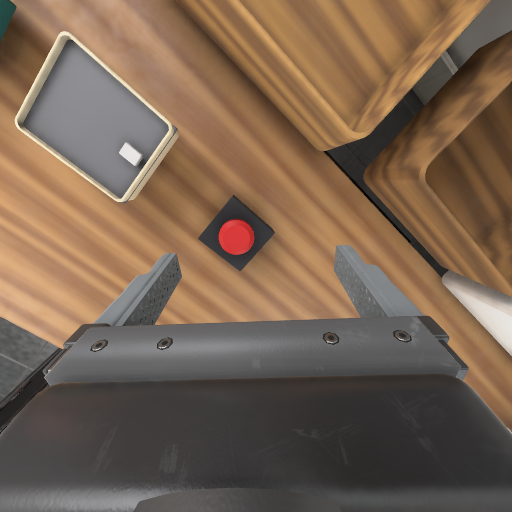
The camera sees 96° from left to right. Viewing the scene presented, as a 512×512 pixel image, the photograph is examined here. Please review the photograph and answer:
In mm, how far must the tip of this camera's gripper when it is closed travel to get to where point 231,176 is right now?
275

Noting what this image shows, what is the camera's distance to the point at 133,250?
426mm

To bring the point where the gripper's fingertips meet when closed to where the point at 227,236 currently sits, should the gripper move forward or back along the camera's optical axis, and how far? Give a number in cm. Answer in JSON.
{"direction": "forward", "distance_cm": 18.7}

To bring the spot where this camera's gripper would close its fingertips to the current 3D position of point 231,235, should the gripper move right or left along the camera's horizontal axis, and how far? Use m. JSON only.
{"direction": "left", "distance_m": 0.038}

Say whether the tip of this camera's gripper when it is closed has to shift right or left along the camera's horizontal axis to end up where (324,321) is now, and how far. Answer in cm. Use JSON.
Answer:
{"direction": "right", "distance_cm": 2.2}

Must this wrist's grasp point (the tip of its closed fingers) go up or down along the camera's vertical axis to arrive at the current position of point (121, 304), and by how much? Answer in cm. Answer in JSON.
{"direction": "down", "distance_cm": 1.9}

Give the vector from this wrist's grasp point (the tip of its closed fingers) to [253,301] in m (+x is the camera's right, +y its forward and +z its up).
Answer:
(-0.005, 0.311, -0.091)

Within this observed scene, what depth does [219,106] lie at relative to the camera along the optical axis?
0.361m

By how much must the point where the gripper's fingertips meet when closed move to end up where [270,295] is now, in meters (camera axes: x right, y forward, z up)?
(0.030, 0.309, -0.078)

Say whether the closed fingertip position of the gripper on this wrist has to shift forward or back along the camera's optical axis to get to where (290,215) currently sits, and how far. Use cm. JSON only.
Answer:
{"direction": "forward", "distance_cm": 25.9}

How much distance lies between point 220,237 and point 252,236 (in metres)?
0.050

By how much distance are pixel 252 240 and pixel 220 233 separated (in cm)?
5.1

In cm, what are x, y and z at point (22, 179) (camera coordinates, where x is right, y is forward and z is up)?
(-38.6, 37.7, 12.6)

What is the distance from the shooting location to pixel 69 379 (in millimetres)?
62

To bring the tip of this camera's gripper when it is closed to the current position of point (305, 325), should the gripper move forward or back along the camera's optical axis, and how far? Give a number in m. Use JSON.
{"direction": "back", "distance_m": 0.090}

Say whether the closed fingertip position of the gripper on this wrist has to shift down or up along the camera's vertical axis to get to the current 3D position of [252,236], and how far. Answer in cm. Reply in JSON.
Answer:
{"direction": "up", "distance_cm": 3.4}

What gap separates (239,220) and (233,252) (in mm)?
51

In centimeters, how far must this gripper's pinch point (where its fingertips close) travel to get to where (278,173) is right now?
28.0

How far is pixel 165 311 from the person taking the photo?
470 millimetres

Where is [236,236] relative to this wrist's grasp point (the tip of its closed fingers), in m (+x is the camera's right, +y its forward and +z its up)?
(-0.030, 0.188, 0.034)
